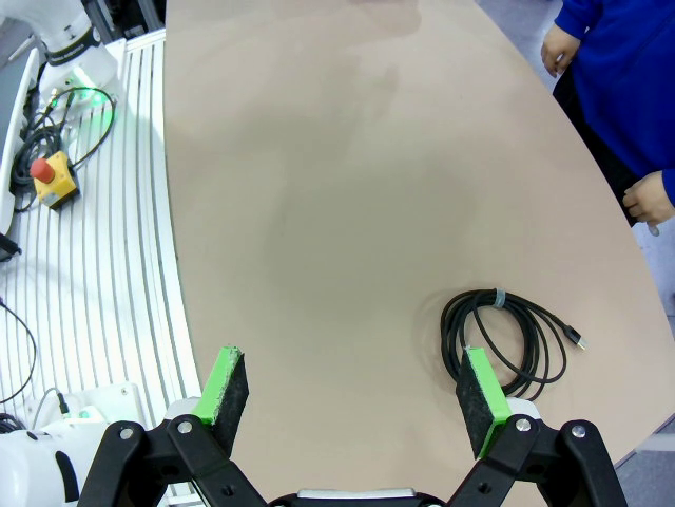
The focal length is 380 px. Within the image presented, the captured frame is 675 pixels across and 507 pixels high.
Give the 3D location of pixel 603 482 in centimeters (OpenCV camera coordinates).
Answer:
(6.5, 5.4, 6.5)

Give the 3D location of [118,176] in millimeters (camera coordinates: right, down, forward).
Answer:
(-405, -158, 620)

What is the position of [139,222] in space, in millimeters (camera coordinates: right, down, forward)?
(-333, -67, 587)

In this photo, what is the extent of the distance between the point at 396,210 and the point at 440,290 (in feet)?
0.35

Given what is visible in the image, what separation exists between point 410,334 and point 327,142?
0.841 feet

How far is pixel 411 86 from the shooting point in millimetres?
508

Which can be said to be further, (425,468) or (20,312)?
(20,312)

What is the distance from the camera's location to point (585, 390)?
36.4 cm

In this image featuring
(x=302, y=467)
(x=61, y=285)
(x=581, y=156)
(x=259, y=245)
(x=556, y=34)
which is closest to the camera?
(x=302, y=467)

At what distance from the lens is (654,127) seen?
0.47 meters

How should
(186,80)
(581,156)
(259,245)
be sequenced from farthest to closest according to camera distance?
(186,80) → (581,156) → (259,245)

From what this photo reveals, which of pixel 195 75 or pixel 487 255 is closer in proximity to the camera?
pixel 487 255

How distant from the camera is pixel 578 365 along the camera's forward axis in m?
0.38

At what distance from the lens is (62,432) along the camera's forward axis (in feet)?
1.14

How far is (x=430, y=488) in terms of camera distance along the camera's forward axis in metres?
0.33

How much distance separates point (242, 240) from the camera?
1.382ft

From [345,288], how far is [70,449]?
14.77 inches

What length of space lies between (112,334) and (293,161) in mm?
386

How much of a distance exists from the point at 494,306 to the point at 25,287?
76.7 centimetres

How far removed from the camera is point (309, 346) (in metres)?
0.38

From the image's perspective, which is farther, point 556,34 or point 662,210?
point 556,34

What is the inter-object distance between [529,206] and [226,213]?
1.237 ft

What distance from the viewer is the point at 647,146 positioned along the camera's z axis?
50.7 cm
